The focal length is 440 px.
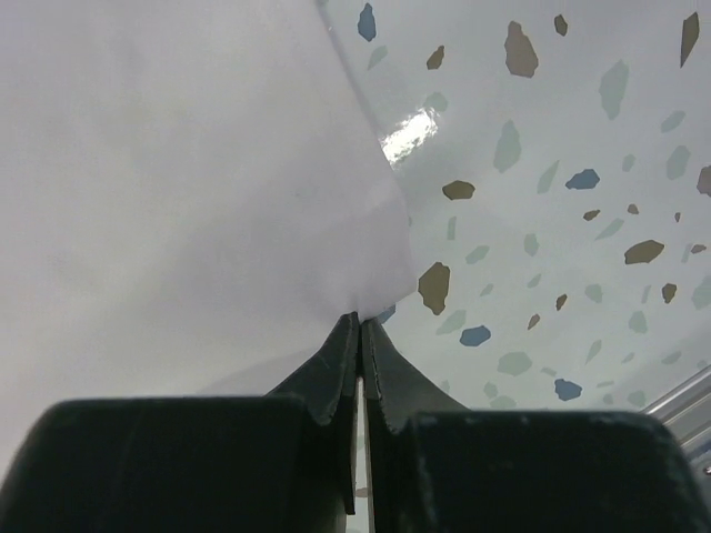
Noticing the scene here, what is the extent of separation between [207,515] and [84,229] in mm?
167

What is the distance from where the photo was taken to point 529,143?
0.592 feet

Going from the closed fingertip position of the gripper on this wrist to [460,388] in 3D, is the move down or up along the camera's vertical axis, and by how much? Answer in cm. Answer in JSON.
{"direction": "down", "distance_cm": 4.2}

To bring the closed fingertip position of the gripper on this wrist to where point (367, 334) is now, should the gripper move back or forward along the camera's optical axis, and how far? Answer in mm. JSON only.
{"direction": "back", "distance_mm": 27}

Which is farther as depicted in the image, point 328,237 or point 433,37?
point 328,237

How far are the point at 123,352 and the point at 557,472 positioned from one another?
0.195 m

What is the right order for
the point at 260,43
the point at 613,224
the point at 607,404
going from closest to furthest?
the point at 260,43 → the point at 613,224 → the point at 607,404

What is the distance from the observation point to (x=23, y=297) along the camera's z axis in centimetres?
16.9

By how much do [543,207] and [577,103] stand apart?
4.4 cm

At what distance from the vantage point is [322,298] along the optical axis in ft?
0.632

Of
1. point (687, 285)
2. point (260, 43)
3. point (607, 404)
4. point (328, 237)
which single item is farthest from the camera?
point (607, 404)

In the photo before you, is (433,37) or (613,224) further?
(613,224)

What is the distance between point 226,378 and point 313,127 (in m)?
0.118

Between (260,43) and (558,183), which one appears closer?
(260,43)

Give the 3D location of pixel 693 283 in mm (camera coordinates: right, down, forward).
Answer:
(175, 5, 229)

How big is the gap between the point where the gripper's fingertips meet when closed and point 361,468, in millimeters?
51

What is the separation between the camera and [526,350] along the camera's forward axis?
0.227m

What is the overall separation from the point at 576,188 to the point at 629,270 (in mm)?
59

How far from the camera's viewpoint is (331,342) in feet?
0.379

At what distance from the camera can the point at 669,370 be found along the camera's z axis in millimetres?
254

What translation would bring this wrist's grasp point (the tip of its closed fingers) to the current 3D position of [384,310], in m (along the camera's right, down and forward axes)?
(0.011, -0.001, 0.052)

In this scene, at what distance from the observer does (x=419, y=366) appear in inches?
8.61

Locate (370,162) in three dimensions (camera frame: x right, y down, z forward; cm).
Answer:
(0.2, -4.3, 17.2)

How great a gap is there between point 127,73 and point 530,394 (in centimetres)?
23.8

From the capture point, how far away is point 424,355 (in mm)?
216

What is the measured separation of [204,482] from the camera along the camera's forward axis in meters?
0.030

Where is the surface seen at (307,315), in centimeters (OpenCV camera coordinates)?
(-2.5, 1.9, 19.5)
